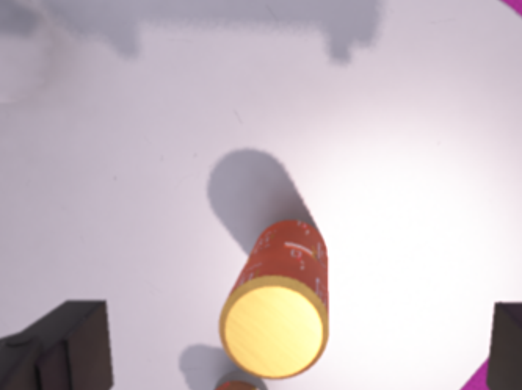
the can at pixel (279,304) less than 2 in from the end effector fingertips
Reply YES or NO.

NO

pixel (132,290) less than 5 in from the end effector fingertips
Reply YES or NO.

NO

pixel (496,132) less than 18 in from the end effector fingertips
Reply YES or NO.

YES

